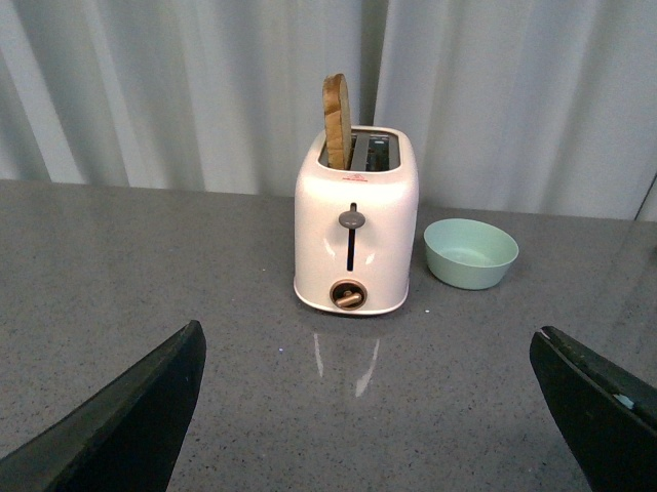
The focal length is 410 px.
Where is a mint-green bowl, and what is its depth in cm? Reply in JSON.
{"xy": [471, 253], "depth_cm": 58.3}
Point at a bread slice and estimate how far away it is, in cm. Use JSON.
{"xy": [336, 134], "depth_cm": 42.7}
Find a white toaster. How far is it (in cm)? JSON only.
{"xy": [356, 236], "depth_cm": 39.3}
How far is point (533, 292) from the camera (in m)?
0.52
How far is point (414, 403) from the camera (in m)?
0.37
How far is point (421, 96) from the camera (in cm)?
63.1
